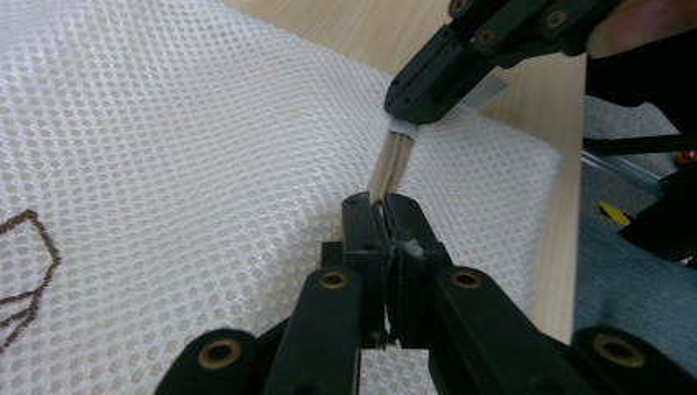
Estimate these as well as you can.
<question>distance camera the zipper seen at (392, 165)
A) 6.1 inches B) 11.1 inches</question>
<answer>A) 6.1 inches</answer>
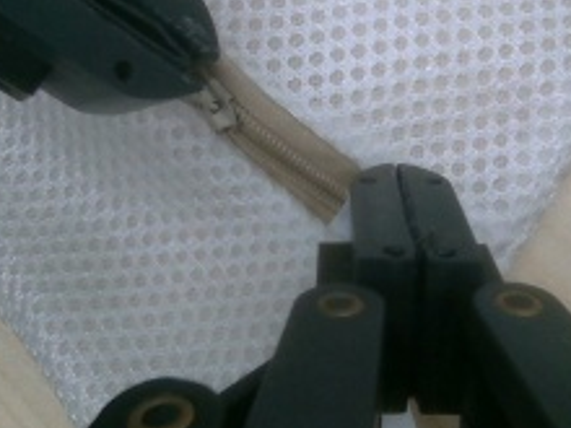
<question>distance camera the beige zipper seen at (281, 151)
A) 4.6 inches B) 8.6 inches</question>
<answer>A) 4.6 inches</answer>
